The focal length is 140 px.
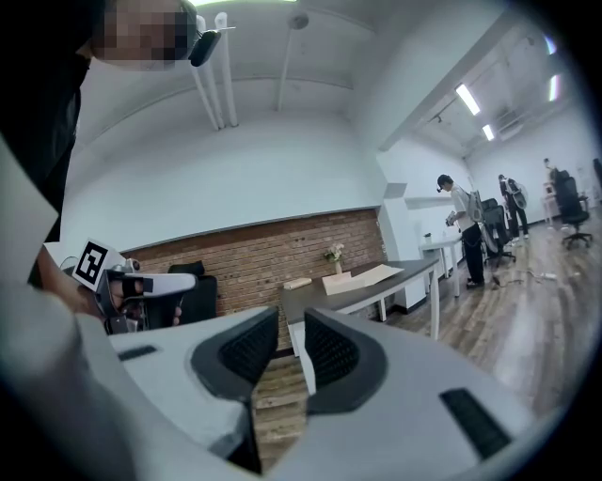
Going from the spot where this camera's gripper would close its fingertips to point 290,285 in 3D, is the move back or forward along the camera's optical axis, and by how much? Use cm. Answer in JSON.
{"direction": "forward", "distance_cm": 112.1}

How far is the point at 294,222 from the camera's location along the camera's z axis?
1.544 meters

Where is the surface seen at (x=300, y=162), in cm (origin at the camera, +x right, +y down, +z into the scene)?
(7.1, -89.5, 152.6)

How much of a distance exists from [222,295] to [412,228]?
8.052 ft

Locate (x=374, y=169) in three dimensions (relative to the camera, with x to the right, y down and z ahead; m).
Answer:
(1.026, -0.901, 1.562)

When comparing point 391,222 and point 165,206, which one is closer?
point 165,206

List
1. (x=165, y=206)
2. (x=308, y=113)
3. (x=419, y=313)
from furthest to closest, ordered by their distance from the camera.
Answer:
(x=308, y=113) > (x=419, y=313) > (x=165, y=206)

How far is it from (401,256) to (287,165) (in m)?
1.740

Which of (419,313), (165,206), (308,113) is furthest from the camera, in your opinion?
(308,113)

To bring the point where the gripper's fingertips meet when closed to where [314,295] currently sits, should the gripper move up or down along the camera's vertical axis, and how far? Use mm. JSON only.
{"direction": "down", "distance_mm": 314}

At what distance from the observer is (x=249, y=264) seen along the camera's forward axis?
1392 millimetres

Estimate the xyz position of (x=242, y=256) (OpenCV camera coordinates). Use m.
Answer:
(-0.531, 0.172, 1.391)

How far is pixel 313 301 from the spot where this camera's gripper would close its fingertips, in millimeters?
762

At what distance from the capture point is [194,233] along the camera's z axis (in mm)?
1210

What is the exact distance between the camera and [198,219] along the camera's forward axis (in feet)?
4.052

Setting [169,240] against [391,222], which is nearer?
[169,240]

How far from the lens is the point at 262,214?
1.357 m

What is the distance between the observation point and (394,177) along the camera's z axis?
1.484 meters

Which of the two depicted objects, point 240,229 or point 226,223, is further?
point 240,229

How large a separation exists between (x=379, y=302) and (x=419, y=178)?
2.209 m

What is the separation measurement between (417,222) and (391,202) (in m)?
0.794

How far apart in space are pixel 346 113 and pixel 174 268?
309.0 centimetres

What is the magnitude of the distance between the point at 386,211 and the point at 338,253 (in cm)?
91.4

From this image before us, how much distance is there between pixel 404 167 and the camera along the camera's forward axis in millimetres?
1871

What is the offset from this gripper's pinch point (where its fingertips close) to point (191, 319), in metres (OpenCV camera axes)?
(-0.879, 0.636, 0.862)

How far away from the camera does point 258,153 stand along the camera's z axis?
4.775 ft

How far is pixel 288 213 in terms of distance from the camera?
140.3cm
